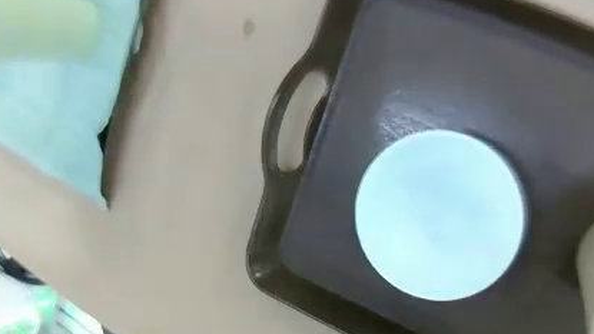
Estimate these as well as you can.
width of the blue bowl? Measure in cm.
approximately 11.5 centimetres
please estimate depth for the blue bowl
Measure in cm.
approximately 33.2 centimetres
